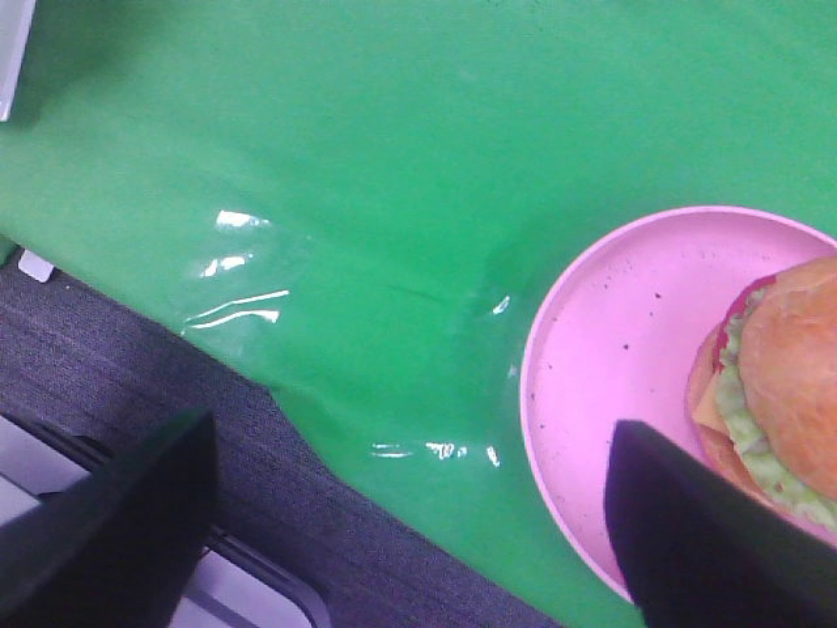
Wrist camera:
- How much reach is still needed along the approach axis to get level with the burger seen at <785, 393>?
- 5.1 inches
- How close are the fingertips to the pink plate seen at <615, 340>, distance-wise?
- 10.0 inches
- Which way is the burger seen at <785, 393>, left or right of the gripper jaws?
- Right
